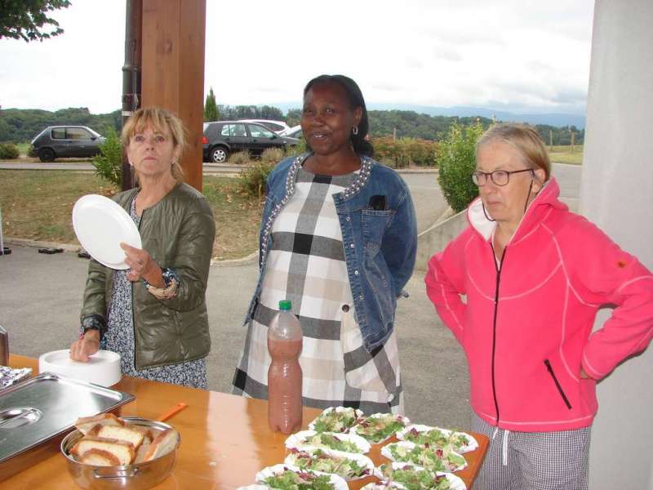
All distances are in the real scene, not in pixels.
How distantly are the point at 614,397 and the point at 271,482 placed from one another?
1882mm

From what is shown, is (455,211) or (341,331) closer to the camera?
(341,331)

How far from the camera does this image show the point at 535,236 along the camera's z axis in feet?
6.54

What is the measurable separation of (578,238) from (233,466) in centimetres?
124

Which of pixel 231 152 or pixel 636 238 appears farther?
pixel 231 152

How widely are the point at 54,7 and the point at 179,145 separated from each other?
1519 cm

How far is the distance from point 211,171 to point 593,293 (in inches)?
521

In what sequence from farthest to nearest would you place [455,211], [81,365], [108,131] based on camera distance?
[108,131]
[455,211]
[81,365]

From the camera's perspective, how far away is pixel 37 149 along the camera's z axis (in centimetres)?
1684

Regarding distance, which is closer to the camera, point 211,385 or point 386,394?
point 386,394

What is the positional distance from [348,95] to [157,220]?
89cm

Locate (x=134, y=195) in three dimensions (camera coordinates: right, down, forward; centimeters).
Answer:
(-78, -20, 251)

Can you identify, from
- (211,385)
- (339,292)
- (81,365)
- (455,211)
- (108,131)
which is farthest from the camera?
(108,131)

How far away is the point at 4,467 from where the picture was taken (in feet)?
4.70

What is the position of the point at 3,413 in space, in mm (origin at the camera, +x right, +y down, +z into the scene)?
(-851, 444, 1628)

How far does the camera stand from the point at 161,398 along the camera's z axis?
1.94 meters

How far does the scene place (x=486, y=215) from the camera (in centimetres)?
215

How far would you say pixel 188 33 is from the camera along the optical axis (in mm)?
3115

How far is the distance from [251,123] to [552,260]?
14691 millimetres

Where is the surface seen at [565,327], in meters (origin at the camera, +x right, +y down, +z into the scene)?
(0.76, 0.26, 1.97)

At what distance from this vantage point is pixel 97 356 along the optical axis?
2.02 m

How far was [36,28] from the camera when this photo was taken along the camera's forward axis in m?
15.1

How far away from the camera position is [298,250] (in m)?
2.40
